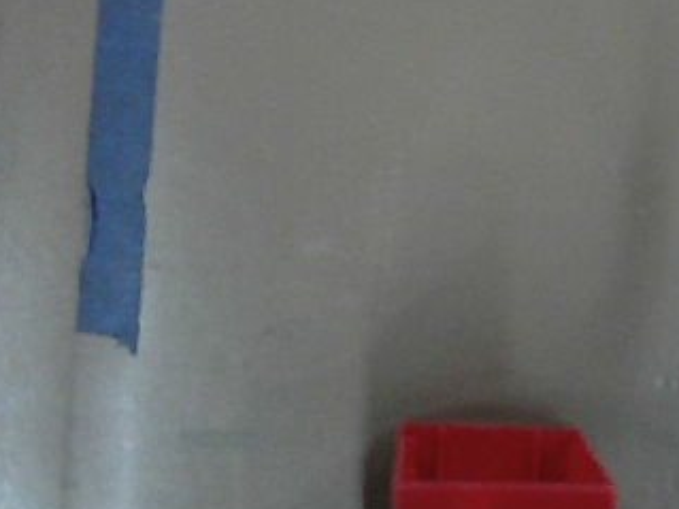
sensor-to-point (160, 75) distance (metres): 0.163
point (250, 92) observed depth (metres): 0.163
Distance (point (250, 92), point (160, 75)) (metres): 0.015
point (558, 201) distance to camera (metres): 0.161
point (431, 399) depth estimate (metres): 0.166
